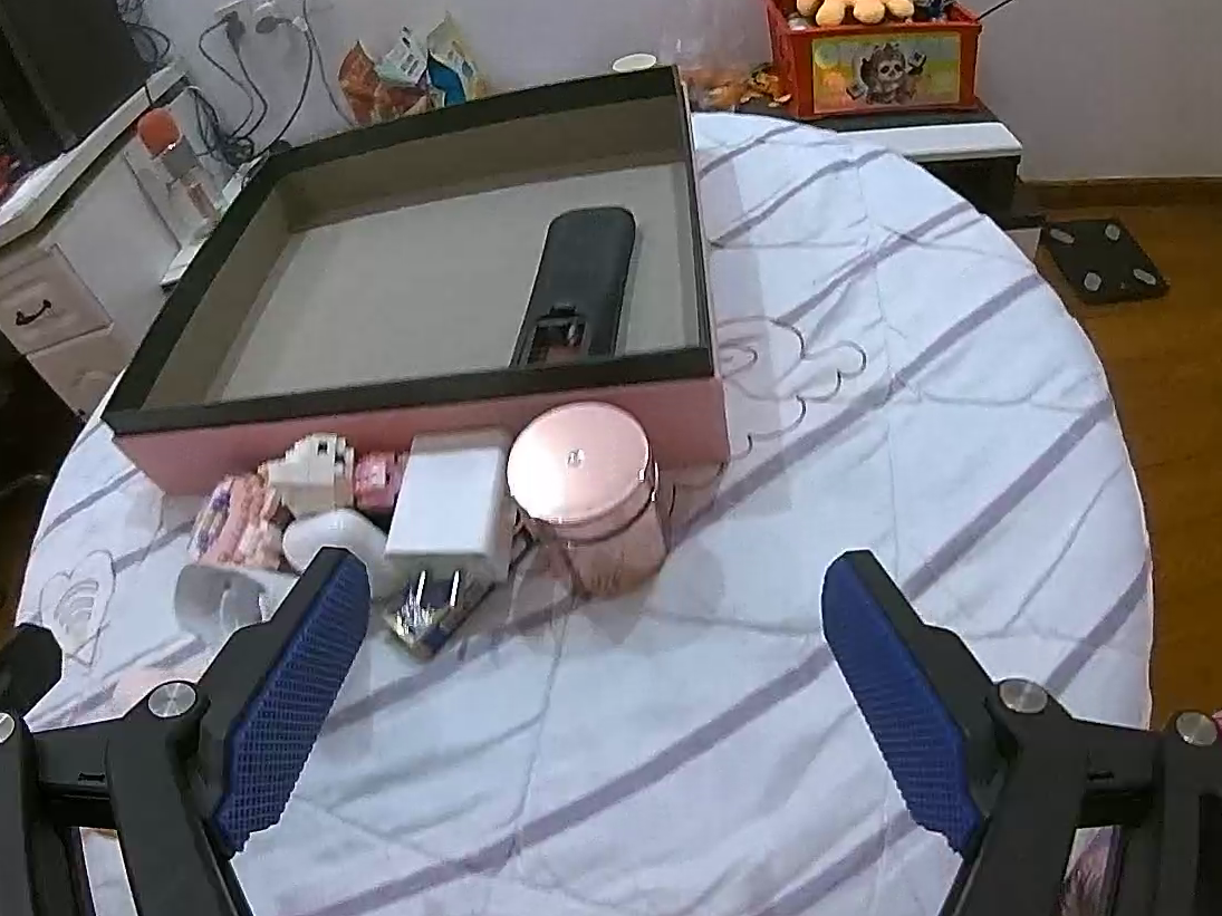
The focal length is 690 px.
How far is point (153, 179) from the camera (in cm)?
97.6
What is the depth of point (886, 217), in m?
0.304
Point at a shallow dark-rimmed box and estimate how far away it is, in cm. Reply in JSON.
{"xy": [359, 292], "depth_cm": 35.6}
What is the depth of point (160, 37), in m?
1.027
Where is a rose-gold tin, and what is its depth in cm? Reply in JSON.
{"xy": [583, 479], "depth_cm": 19.3}
